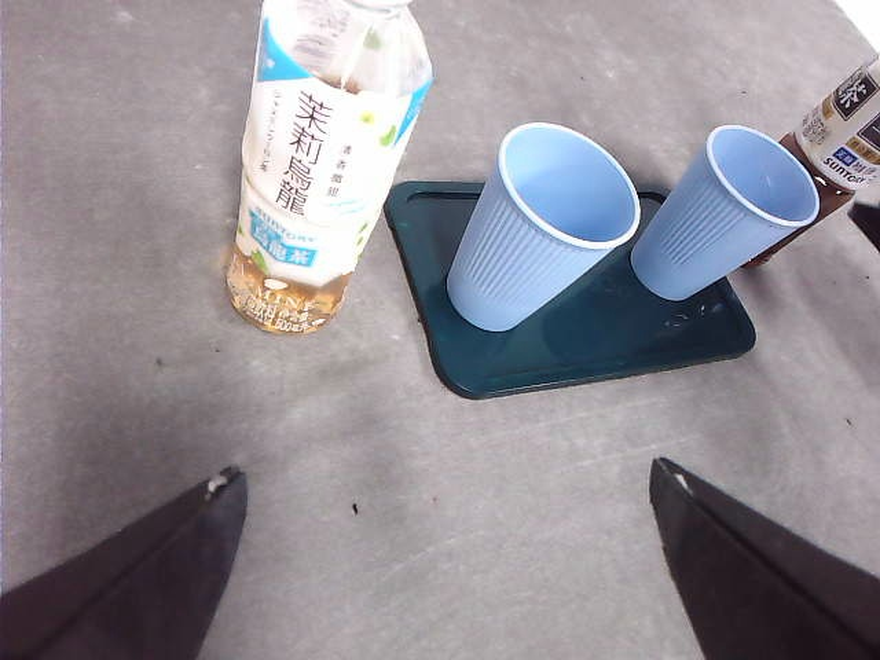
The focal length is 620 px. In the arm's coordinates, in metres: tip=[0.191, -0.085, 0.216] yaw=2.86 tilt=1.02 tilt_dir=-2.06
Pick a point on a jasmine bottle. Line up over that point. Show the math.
Jasmine bottle: at (325, 153)
Where the gripper would land: (311, 650)
Offset right in the image: about -0.035 m (as if seen from straight overhead; perspective puts the point's pixel right of the landing spot)
Offset up in the image: about 0.141 m
Image right, in the arm's axes = (cos(yaw), sin(yaw)) = (cos(2.86), sin(2.86)) = (-0.961, 0.278)
Image up, in the arm's axes = (-sin(yaw), cos(yaw)) = (-0.278, -0.961)
Move = offset right * image right + offset up * image up = -0.035 * (-0.961, 0.278) + 0.141 * (-0.278, -0.961) = (-0.006, -0.145) m
Goal = tip + move = (0.191, -0.085) + (-0.006, -0.145) = (0.185, -0.230) m
Distance to move = sqrt((-0.006)^2 + (-0.145)^2) = 0.145 m
Lined up before moving (within 0.02 m)? 0.145 >= 0.02, so no
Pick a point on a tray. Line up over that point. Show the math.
Tray: at (578, 330)
Where the gripper would land: (311, 650)
Offset right in the image: about 0.152 m
Offset up in the image: about 0.200 m
Image right, in the arm's axes = (cos(yaw), sin(yaw)) = (cos(2.86), sin(2.86)) = (-0.961, 0.278)
Image up, in the arm's axes = (-sin(yaw), cos(yaw)) = (-0.278, -0.961)
Move = offset right * image right + offset up * image up = 0.152 * (-0.961, 0.278) + 0.200 * (-0.278, -0.961) = (-0.202, -0.150) m
Goal = tip + move = (0.191, -0.085) + (-0.202, -0.150) = (-0.011, -0.235) m
Distance to move = sqrt((-0.202)^2 + (-0.150)^2) = 0.252 m
Lined up before moving (within 0.02 m)? 0.252 >= 0.02, so no
